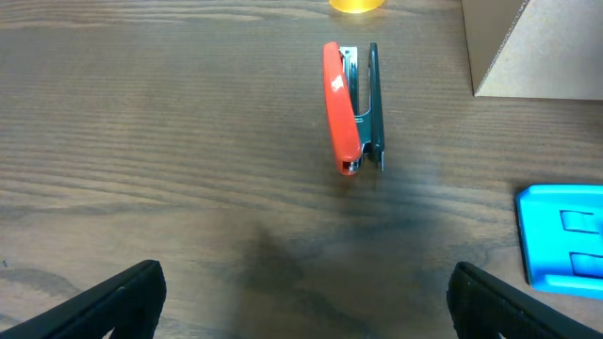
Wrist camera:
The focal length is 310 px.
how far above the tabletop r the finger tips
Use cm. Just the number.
7.8
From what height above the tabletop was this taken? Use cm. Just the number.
17.7
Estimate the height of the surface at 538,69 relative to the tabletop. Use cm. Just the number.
2.8
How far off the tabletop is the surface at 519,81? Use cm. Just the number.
1.7
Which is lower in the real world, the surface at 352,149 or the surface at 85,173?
surface at 85,173
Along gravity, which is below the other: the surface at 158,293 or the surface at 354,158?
surface at 354,158
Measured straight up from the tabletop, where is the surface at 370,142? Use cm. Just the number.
1.6
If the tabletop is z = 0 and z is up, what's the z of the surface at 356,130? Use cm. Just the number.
2.4
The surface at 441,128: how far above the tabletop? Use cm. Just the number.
0.0
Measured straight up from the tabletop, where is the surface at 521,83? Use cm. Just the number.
1.5
